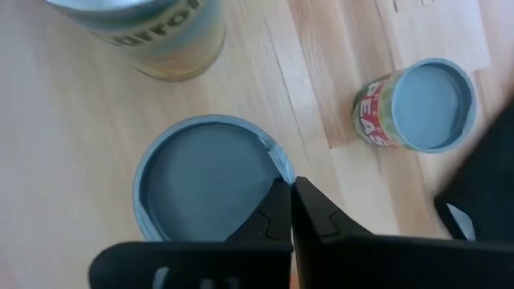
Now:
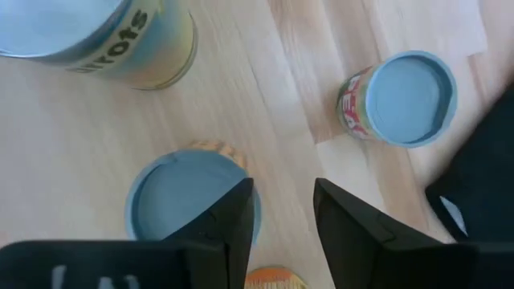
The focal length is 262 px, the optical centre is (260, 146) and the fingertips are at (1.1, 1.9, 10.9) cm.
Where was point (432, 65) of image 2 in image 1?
[451, 73]
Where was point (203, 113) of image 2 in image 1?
[227, 110]
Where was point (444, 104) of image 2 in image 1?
[463, 112]
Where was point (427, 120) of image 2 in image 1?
[446, 127]
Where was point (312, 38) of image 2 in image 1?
[329, 44]
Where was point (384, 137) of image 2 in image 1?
[407, 142]
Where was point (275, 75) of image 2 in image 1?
[293, 78]
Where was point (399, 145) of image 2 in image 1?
[421, 151]
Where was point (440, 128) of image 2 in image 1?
[460, 134]
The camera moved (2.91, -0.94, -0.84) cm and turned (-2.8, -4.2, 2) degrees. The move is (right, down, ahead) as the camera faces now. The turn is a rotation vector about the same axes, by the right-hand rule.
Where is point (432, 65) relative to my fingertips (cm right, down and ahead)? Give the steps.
In image 1: (451, 73)
Lens distortion: small
Corrected for the turn = (451, 73) rotated by (2.8, 4.2, -2) degrees = (482, 47)
Disparity in x = 482 − 432 = 50 px
Pixels from centre = 482 − 260 = 222 px
Depth = (focal length × move right − pixels from centre × move ahead) ÷ disparity = (262 × 2.91 − 222 × (-0.84)) ÷ 50 = (762.42 − (-186.48)) ÷ 50 = 948.9 ÷ 50 = 19.0 cm
Right of the camera ≈ 12.6 cm
Down from the camera ≈ -6.0 cm
Offset = (right, down, depth) − fingertips = (12.6, -6.0, 19.0) − (1.1, 1.9, 10.9) = (11.5, -7.9, 8.1) cm
Between the fingers? no
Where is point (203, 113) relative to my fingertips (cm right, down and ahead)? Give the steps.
In image 1: (227, 110)
Lens distortion: small
Corrected for the turn = (227, 110) rotated by (2.8, 4.2, -2) degrees = (245, 98)
Disparity in x = 245 − 203 = 42 px
Pixels from centre = 245 − 260 = -15 px
Depth = (focal length × move right − pixels from centre × move ahead) ÷ disparity = (262 × 2.91 − (-15) × (-0.84)) ÷ 42 = (762.42 − 12.6) ÷ 42 = 749.82 ÷ 42 = 17.9 cm
Right of the camera = (x − centre x) × depth ÷ focal length = (203 − 260) × 17.9 ÷ 262 = -3.9 cm
Down from the camera = (y − centre y) × depth ÷ focal length = (113 − 146) × 17.9 ÷ 262 = -2.3 cm
Offset = (right, down, depth) − fingertips = (-3.9, -2.3, 17.9) − (1.1, 1.9, 10.9) = (-5.0, -4.2, 7.0) cm
Between the fingers? no
